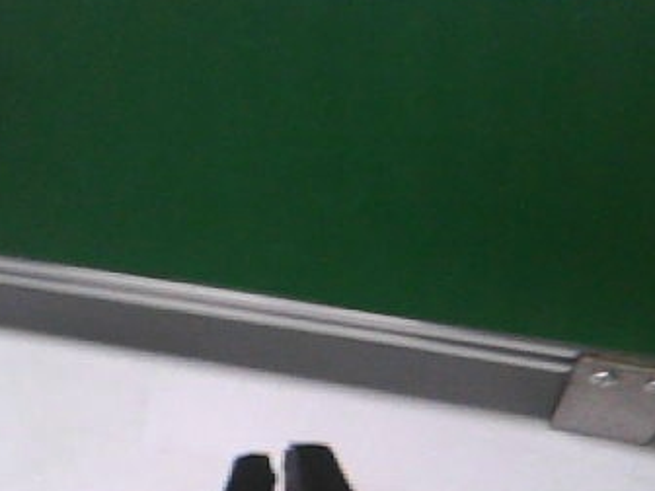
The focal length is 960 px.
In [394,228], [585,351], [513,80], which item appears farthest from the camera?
[513,80]

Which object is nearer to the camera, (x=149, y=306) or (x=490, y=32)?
(x=149, y=306)

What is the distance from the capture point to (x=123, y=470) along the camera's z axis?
34.9cm

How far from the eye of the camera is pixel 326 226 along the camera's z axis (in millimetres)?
313

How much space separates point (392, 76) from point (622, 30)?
8.2 centimetres

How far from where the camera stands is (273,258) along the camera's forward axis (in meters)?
0.309

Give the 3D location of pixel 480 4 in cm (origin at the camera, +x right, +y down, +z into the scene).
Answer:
(5.5, -8.7, 35.3)

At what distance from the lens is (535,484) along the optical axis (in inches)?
13.39

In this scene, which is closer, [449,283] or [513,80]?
[449,283]

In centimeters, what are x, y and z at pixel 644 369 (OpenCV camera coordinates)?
(9.2, 3.6, 28.7)

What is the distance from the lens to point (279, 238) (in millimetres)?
312

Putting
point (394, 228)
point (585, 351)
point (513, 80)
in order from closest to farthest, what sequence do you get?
1. point (585, 351)
2. point (394, 228)
3. point (513, 80)

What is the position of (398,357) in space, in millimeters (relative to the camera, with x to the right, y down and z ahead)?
(23, 37, 316)

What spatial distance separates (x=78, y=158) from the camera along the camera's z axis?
332 mm

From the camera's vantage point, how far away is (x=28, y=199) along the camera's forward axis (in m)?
0.325

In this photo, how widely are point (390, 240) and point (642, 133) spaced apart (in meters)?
0.091

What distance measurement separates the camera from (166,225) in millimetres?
317

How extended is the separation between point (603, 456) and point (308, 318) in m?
0.121

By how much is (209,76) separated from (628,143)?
0.476 ft

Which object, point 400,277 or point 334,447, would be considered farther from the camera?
point 334,447

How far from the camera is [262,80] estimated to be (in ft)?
1.125

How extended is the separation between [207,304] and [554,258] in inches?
4.37

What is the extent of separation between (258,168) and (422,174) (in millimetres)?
55
